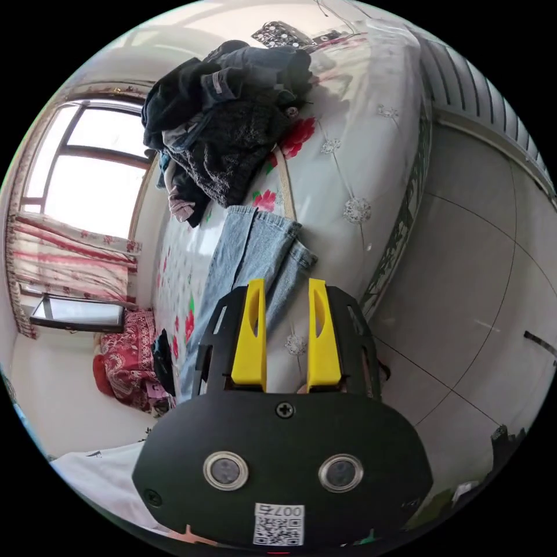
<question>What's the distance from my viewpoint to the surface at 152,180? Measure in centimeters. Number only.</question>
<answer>126.0</answer>
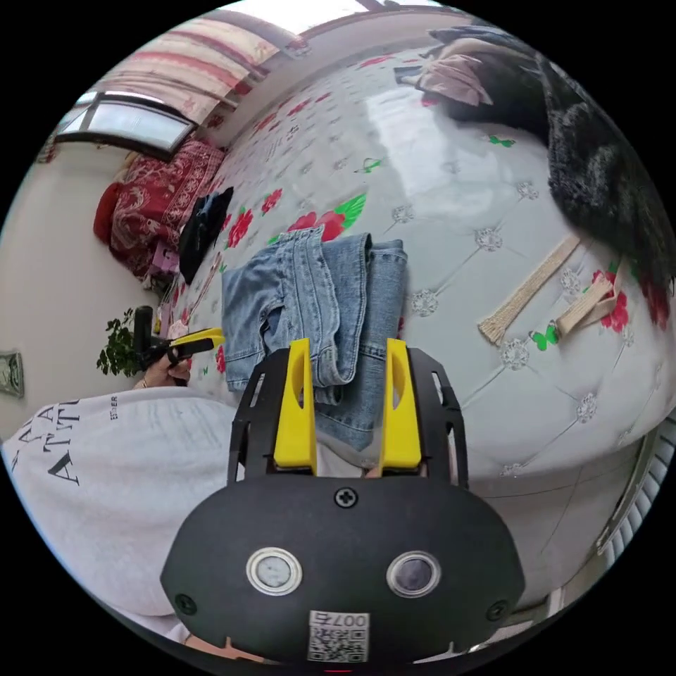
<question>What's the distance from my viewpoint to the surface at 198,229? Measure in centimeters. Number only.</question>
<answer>59.1</answer>
